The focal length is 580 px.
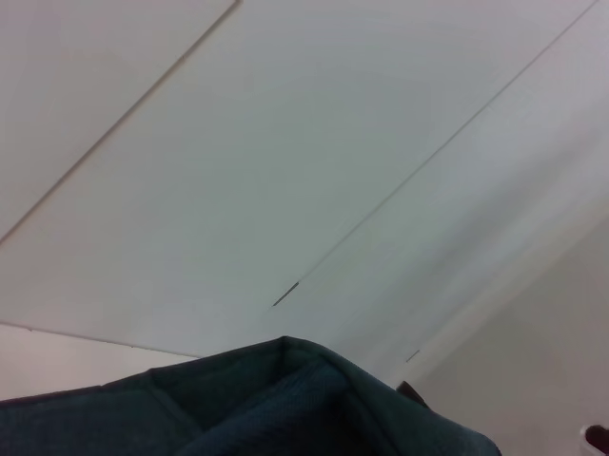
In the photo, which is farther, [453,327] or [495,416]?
[495,416]

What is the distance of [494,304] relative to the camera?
159.4 centimetres

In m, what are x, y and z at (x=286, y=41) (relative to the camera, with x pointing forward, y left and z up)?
(0.420, 0.008, 0.137)

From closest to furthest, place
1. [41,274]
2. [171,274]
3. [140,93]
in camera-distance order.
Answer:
[140,93], [41,274], [171,274]

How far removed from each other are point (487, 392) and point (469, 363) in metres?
0.093

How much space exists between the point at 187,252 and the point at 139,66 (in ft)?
0.690

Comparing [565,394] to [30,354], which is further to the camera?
[565,394]

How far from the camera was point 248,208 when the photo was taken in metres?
0.540

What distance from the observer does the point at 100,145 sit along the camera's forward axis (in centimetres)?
38.8

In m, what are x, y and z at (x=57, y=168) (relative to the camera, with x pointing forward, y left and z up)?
(0.380, 0.157, 0.041)

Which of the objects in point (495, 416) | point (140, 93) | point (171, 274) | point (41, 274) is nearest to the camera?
point (140, 93)

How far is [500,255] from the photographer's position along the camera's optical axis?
123.3 cm

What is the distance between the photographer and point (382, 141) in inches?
23.56

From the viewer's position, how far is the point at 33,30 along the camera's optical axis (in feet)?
1.013

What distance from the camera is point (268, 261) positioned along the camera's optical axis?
637mm

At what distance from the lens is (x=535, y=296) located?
5.605ft

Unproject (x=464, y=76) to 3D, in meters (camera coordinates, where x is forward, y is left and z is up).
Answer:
(0.607, -0.173, 0.161)

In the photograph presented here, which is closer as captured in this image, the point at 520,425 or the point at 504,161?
the point at 504,161

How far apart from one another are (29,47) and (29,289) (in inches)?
8.01

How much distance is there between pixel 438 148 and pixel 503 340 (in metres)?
1.182

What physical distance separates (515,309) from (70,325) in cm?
147.4

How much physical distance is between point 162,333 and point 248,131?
0.261 meters

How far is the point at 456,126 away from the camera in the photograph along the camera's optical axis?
2.235ft
